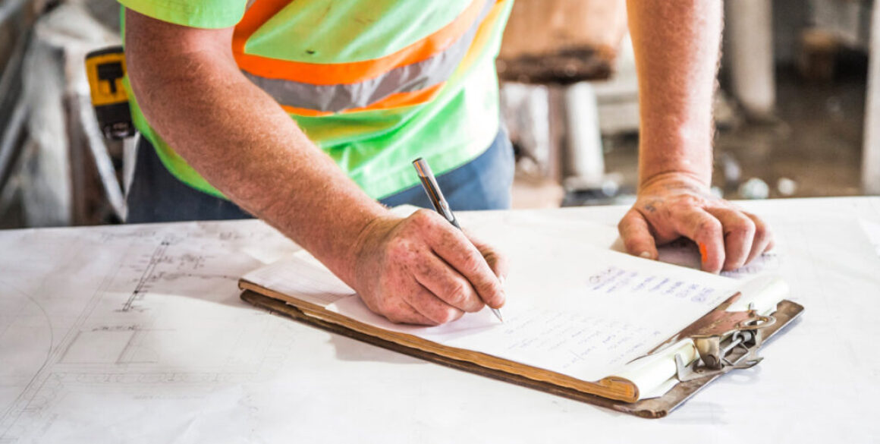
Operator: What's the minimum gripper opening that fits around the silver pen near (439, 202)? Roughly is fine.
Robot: The silver pen near (439, 202) is approximately 0.01 m in width.
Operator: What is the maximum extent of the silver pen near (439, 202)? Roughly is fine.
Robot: A ruler laid along the silver pen near (439, 202) would read about 0.14 m.
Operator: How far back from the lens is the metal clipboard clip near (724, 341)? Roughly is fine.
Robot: The range from the camera to the metal clipboard clip near (724, 341) is 0.87 m.
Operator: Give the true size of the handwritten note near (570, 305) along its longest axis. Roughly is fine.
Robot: End to end, the handwritten note near (570, 305) spans about 0.29 m.
